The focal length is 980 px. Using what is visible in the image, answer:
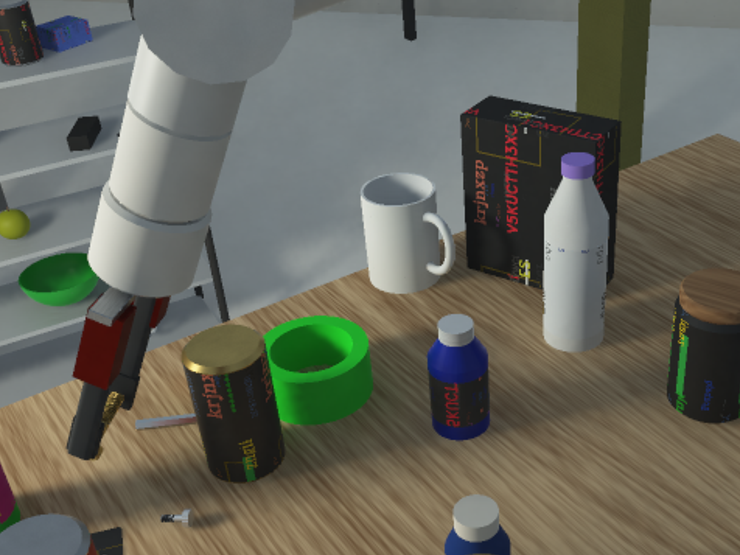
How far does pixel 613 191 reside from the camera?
985 mm

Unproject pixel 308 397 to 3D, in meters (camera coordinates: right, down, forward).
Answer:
(-0.054, 0.105, 0.872)

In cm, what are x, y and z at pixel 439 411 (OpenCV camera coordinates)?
(6.0, 11.5, 84.3)

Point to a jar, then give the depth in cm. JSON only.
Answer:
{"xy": [715, 344], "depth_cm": 78.5}

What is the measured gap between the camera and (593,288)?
90.7 centimetres

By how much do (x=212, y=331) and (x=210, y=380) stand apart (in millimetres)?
53

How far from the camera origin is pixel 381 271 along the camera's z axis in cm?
105.7

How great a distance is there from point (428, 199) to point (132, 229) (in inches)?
19.99

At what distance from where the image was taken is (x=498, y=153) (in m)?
0.993

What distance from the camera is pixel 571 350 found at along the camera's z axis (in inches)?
37.10

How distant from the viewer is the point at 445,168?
2.931m

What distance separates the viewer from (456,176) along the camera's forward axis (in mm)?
2880

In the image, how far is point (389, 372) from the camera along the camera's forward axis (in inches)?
37.19

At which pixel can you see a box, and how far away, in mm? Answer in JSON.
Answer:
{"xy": [527, 181], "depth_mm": 987}
